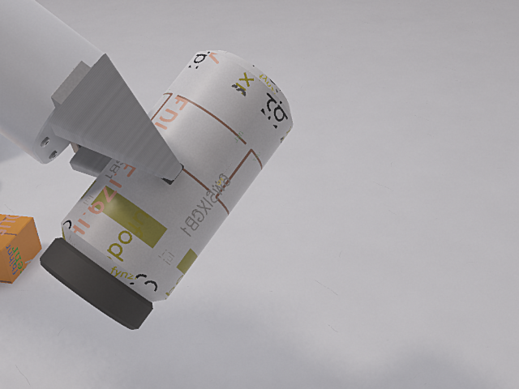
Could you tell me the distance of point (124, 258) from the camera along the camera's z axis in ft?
0.910

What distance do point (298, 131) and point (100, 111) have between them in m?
0.531

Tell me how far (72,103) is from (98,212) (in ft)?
0.180

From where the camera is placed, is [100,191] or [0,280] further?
[0,280]

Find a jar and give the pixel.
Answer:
[158,219]

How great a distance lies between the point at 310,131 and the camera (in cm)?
77.1

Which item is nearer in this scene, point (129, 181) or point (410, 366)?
point (129, 181)

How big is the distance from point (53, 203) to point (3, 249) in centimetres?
13.0

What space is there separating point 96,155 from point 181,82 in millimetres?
68

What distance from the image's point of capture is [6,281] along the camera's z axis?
1.822 ft

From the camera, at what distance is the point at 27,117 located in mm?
272

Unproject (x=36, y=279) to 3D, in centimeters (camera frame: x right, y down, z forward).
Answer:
(-19.1, 7.3, 55.9)

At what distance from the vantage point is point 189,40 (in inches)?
42.48

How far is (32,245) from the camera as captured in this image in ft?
1.909

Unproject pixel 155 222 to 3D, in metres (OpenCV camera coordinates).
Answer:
(-0.045, 0.012, 0.282)

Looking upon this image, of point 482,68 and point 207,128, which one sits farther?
point 482,68

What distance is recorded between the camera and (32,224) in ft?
1.900

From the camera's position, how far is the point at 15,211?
0.655 metres
